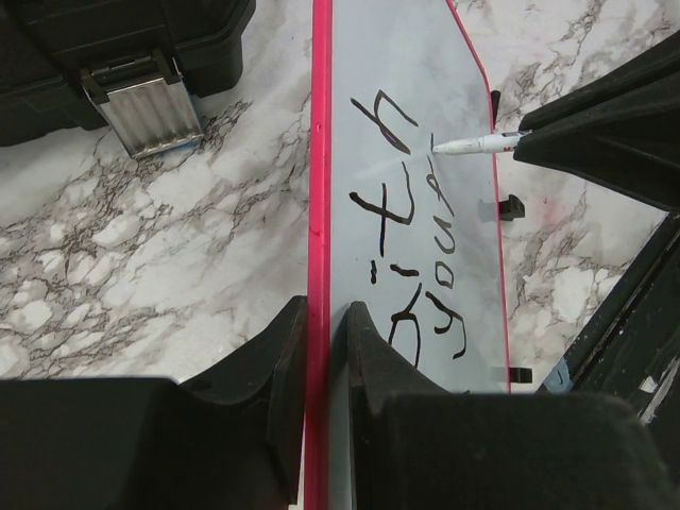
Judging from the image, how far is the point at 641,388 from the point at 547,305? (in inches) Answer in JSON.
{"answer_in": 4.7}
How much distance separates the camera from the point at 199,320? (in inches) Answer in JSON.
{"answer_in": 13.6}
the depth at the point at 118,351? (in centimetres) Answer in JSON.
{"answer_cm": 33.3}
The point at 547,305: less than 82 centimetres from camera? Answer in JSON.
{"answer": true}
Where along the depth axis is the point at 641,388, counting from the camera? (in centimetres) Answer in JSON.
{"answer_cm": 39.2}
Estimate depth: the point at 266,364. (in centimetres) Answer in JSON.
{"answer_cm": 8.7}
